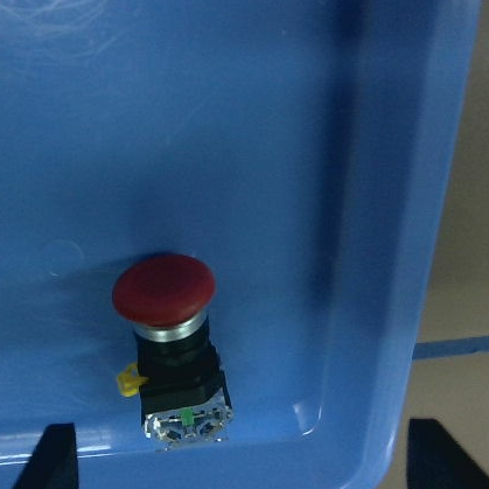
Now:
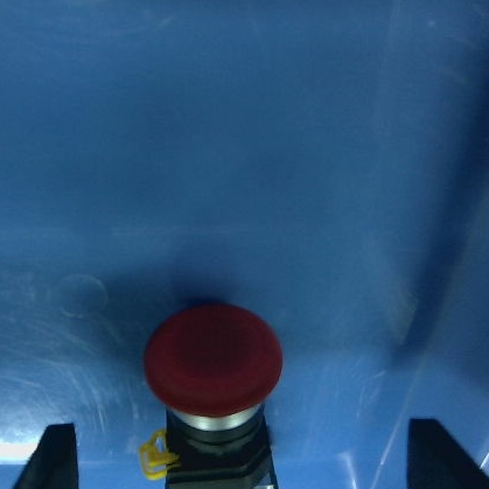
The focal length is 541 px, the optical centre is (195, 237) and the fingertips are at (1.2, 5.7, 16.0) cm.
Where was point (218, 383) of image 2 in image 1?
[168, 300]
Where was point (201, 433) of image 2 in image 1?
[160, 346]
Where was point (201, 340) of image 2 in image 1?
[154, 276]
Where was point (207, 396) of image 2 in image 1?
[160, 308]
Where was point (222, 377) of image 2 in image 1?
[170, 296]
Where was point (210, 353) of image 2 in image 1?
[162, 283]
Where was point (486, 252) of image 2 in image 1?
[358, 192]
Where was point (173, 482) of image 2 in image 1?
[145, 396]
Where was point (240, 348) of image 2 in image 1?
[184, 277]
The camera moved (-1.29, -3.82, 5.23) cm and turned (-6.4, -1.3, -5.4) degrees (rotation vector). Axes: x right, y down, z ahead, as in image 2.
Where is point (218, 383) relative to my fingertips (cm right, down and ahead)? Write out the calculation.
Match in image 1: (168, 300)
Lens distortion: small
Corrected for the turn = (168, 300) rotated by (6.4, 1.3, 5.4) degrees = (177, 237)
Disparity in y = 237 - 383 = -146 px
Pixels from centre = 237 - 237 = 0 px
Depth = (focal length * move down - pixels from centre * move ahead) / disparity = (541 * (-3.82) - 0 * 5.23) / (-146) = (-2066.62 - 0) / (-146) = -2066.62 / (-146) = 14.2 cm
Right of the camera = (x - centre x) * depth / focal length = (218 - 195) * 14.2 / 541 = 0.6 cm
Down from the camera = (y - centre y) * depth / focal length = (383 - 237) * 14.2 / 541 = 3.8 cm
From the fingertips = (right, down, depth) - fingertips = (0.6, 3.8, 14.2) - (1.2, 5.7, 16.0) = (-0.6, -1.9, -1.8) cm
If I closed now, would that point be between the fingertips? no
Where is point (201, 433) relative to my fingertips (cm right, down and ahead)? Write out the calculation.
Match in image 1: (160, 346)
Lens distortion: small
Corrected for the turn = (160, 346) rotated by (6.4, 1.3, 5.4) degrees = (166, 281)
Disparity in y = 281 - 433 = -152 px
Pixels from centre = 281 - 237 = 44 px
Depth = (focal length * move down - pixels from centre * move ahead) / disparity = (541 * (-3.82) - 44 * 5.23) / (-152) = (-2066.62 - 230.12) / (-152) = -2296.74 / (-152) = 15.1 cm
Right of the camera = (x - centre x) * depth / focal length = (201 - 195) * 15.1 / 541 = 0.2 cm
Down from the camera = (y - centre y) * depth / focal length = (433 - 237) * 15.1 / 541 = 5.5 cm
From the fingertips = (right, down, depth) - fingertips = (0.2, 5.5, 15.1) - (1.2, 5.7, 16.0) = (-1.0, -0.2, -0.9) cm
If I closed now, would that point be between the fingertips? yes
